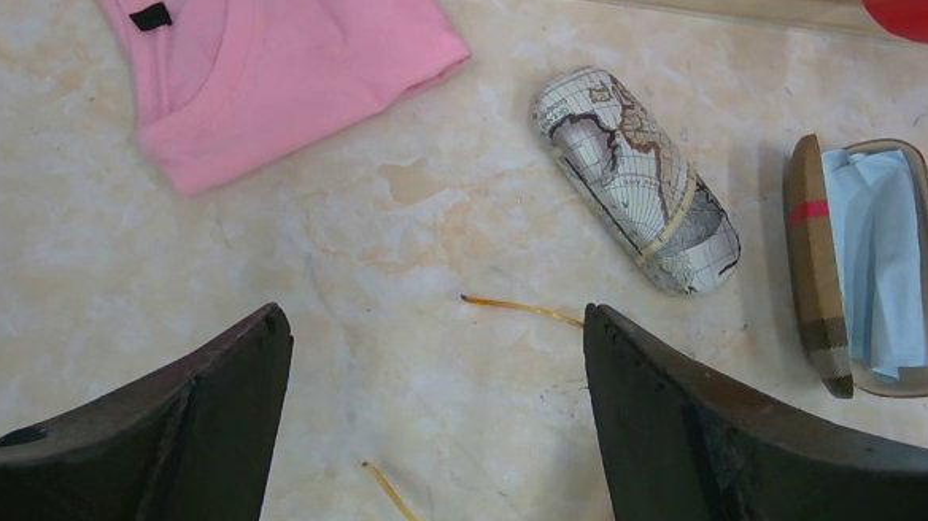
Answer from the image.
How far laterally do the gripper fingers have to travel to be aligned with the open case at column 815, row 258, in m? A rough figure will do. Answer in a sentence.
The sideways correction needed to align the end effector with the open case at column 815, row 258 is 0.22m to the right.
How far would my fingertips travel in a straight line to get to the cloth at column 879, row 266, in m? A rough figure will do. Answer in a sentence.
Distance from the claw tips to the cloth at column 879, row 266 is estimated at 0.35m.
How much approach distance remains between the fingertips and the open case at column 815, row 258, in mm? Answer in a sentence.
The open case at column 815, row 258 lies ahead of the gripper tips, along the gripper axis, by 142mm.
